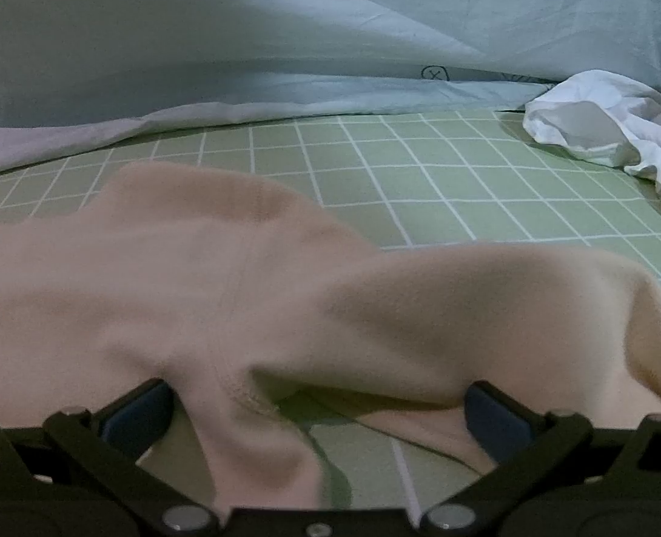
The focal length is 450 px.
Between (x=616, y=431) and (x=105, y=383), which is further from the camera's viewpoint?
(x=105, y=383)

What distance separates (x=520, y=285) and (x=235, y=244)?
0.378 feet

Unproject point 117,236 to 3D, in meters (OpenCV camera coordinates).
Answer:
(-0.106, -0.016, 0.207)

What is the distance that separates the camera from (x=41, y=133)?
0.313 m

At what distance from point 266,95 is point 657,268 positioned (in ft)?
1.040

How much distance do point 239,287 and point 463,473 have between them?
0.103m

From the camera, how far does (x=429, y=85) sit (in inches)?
15.17

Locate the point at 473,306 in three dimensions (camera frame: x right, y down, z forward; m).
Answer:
(0.043, 0.011, 0.131)

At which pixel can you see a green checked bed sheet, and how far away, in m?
(465, 183), 0.280 m

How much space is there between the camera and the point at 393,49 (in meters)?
0.351

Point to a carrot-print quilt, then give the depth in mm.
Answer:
[253,8], 302 mm

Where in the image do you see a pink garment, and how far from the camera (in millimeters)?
[131,293], 158 millimeters

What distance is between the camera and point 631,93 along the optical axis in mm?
392

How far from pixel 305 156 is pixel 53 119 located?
0.224 meters

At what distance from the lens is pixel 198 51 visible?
316mm

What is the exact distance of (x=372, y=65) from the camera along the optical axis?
0.362 m

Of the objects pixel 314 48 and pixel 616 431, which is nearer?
pixel 616 431

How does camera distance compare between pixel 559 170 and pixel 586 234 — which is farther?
pixel 559 170

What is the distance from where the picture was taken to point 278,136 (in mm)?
331

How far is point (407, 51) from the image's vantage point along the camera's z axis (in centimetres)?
35.6
